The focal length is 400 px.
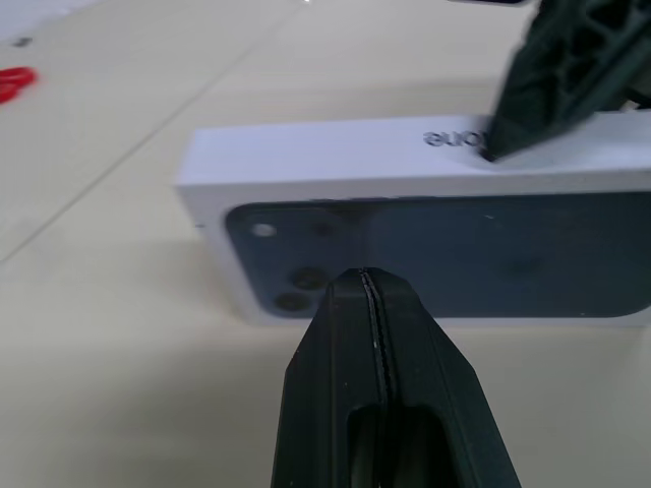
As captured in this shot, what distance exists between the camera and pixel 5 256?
21.1cm

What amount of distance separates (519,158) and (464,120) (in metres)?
0.021

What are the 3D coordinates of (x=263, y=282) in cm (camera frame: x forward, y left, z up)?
(13.7, 2.1, -1.2)

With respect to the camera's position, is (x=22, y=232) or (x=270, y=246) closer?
(x=270, y=246)

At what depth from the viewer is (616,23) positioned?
0.309 ft

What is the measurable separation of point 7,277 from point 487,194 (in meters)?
0.227

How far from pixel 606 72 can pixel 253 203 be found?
0.095m

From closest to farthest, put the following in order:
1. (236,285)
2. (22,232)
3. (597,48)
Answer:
(597,48), (236,285), (22,232)

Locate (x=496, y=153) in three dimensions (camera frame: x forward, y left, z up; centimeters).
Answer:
(10.1, -4.3, 2.3)

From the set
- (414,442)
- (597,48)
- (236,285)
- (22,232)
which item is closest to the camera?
(414,442)

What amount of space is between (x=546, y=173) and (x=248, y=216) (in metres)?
0.080

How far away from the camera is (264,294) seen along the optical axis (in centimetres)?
14.1

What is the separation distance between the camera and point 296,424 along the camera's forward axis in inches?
2.26

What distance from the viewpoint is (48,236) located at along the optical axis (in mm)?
222

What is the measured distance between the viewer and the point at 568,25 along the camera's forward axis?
0.096 m

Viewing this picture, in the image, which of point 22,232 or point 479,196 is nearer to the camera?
point 479,196

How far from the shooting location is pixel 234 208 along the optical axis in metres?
0.116

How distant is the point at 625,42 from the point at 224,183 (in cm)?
10.5

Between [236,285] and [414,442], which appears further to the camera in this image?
[236,285]

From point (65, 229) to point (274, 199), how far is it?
174mm

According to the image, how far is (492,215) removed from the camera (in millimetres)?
109

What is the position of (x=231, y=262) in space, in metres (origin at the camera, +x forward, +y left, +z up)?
(0.132, 0.031, -0.006)

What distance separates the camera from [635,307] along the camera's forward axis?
0.135 metres
